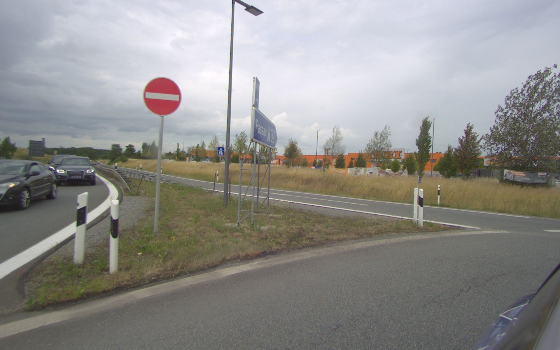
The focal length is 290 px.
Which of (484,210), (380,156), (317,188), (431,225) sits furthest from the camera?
(380,156)

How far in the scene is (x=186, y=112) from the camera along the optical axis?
19.6ft

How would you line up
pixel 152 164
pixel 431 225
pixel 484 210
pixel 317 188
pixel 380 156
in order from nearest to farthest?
1. pixel 431 225
2. pixel 484 210
3. pixel 317 188
4. pixel 380 156
5. pixel 152 164

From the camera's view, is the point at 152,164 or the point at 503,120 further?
the point at 152,164

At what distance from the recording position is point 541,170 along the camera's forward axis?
24667 mm

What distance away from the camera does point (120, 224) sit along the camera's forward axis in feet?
21.5

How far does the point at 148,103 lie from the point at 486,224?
388 inches

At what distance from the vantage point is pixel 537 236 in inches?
280

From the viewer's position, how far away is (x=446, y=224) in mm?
8196

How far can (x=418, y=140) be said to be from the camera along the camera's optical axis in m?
30.5

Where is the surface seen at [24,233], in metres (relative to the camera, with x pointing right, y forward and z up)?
(-4.90, 5.63, -1.16)

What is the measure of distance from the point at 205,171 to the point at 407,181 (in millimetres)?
24748

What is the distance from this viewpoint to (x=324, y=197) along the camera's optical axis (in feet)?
47.6

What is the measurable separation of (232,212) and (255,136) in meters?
2.89

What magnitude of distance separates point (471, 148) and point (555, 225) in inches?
1044

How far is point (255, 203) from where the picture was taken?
36.1ft

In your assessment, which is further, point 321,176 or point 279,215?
point 321,176

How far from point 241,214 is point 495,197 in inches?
641

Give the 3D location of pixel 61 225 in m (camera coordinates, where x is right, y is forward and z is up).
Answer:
(-4.72, 6.38, -1.15)

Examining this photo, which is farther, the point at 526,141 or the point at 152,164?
the point at 152,164

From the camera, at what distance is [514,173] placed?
2557 cm

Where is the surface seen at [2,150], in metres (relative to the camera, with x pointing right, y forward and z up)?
(-54.95, 58.04, 4.16)

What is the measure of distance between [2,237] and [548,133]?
3296cm
